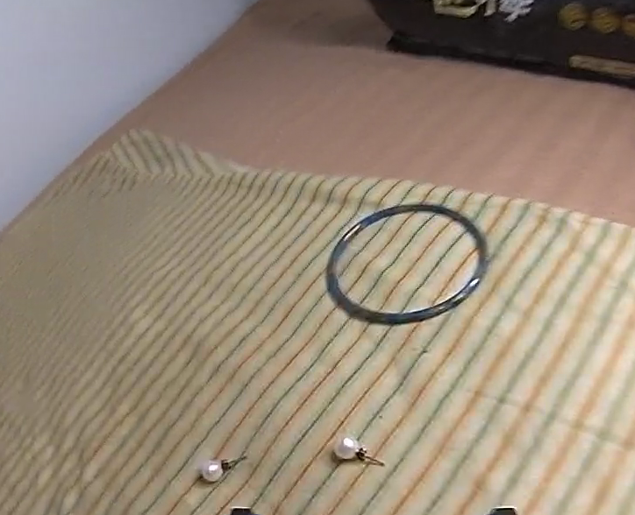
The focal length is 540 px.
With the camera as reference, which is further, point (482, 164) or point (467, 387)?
point (482, 164)

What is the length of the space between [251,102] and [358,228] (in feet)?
0.64

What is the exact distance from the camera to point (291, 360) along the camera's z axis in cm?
21.9

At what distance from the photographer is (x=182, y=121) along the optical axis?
423 mm

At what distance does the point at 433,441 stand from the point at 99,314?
0.20 meters

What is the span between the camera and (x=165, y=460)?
20.4cm

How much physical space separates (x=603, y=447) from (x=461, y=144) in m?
0.19

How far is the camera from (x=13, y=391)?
27.3 centimetres

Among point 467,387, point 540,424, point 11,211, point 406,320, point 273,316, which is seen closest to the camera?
point 540,424

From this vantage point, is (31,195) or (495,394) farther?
(31,195)

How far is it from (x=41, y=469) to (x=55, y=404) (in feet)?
0.12

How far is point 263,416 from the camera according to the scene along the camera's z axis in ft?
0.67

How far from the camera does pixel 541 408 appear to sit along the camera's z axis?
167mm

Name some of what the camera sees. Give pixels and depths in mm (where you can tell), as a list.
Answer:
- bangle [407, 275]
- earrings [211, 470]: 192 mm

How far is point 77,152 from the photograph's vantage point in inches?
18.71

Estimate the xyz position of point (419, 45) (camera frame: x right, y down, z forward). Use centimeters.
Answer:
(7.2, -16.5, 38.6)

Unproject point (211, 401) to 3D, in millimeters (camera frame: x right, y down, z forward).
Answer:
(-45, 59, 217)

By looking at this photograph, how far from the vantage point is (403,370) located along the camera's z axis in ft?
0.65
